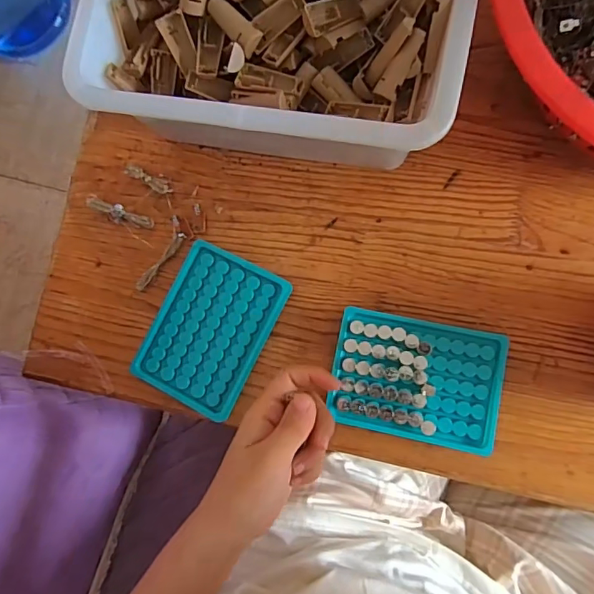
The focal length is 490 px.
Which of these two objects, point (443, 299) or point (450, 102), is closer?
point (450, 102)

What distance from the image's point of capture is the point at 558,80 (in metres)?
0.308

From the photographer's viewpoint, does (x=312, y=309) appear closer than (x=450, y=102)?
No

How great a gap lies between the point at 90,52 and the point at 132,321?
0.227m

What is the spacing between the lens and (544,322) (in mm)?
402

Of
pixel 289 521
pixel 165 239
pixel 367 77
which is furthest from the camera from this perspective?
pixel 165 239

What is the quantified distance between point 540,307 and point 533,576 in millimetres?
217

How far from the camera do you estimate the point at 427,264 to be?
1.388 ft

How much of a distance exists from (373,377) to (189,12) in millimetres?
315

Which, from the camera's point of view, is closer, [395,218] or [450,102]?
[450,102]

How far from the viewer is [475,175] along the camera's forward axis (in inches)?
16.68

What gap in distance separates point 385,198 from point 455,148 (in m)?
0.074

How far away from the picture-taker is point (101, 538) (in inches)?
20.22

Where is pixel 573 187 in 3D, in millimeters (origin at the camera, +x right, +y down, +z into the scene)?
(233, -92, 411)

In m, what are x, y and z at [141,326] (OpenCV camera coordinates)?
(-0.146, 0.028, 0.458)

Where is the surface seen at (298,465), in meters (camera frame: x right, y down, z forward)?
(0.001, 0.110, 0.319)

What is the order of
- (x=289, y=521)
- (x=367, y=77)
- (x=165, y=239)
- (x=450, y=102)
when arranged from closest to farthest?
(x=450, y=102) → (x=367, y=77) → (x=289, y=521) → (x=165, y=239)

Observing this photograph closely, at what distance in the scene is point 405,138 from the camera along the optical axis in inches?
12.92

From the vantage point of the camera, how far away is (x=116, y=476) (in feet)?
1.657

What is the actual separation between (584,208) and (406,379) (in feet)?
0.680

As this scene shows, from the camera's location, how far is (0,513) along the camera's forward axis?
0.371 m

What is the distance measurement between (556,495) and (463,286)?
180 millimetres

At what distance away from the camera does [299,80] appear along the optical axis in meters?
0.364
